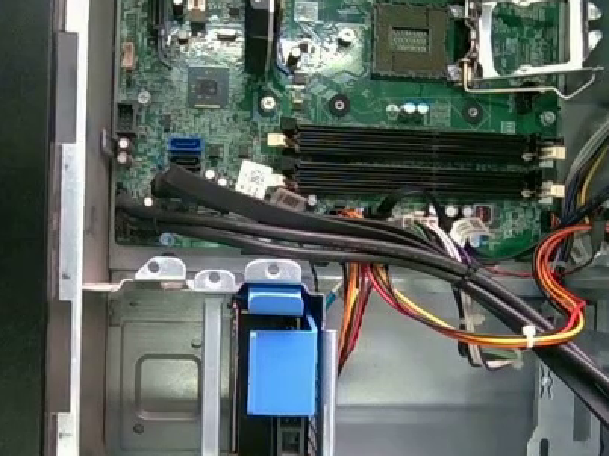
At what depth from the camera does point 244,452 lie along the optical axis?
0.180m

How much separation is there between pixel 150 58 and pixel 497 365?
0.243 meters

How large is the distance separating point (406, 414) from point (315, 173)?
0.147m

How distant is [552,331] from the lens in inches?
9.80

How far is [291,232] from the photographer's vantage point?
0.828 ft

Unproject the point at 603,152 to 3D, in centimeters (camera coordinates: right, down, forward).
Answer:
(16.5, -4.1, 34.1)

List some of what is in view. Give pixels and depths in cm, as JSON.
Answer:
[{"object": "disk", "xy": [281, 371], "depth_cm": 17.9}]

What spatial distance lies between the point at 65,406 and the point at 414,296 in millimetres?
227

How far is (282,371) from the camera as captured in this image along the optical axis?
0.589ft

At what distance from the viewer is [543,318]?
0.258 meters

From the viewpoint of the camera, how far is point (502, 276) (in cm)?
33.4

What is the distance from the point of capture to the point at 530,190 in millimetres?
335

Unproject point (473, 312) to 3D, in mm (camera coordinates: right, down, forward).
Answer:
(79, 40, 282)

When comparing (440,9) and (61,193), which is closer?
(61,193)

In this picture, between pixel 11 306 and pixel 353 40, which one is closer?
pixel 11 306

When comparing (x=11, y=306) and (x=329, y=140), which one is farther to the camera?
(x=329, y=140)

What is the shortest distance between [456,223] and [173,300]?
158 millimetres

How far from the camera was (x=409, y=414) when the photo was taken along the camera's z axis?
34.0 cm
